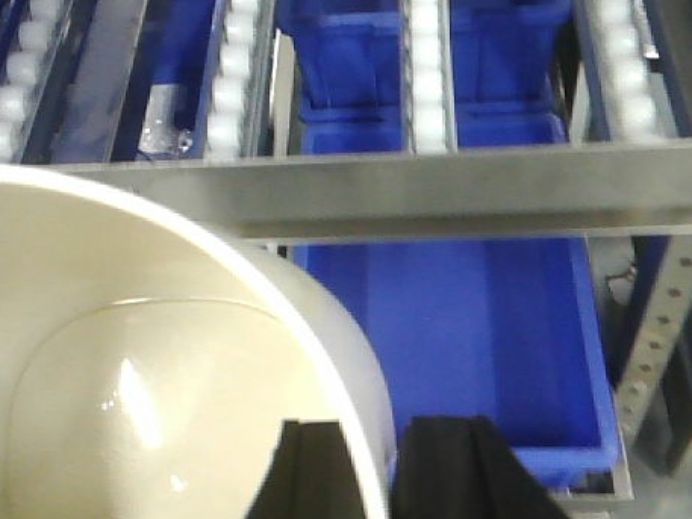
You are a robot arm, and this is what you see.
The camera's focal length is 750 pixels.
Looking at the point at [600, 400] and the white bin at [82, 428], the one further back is the point at [600, 400].
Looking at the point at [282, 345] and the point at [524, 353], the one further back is the point at [524, 353].
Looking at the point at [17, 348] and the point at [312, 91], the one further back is the point at [312, 91].
